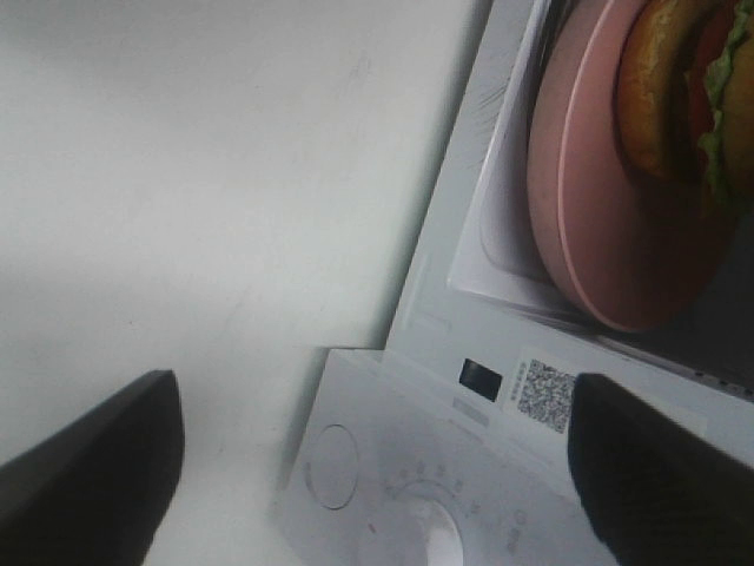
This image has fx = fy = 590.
What's the horizontal offset of the knob located at (427, 533) from the tool tip in this view?
=> Right: 1.9 cm
Please tell me how far I should go up or down in the gripper frame to center on the knob located at (427, 533).
=> Down: 9.5 cm
how far do I still have to push forward to be even with the knob located at (427, 533)
=> 6.2 cm
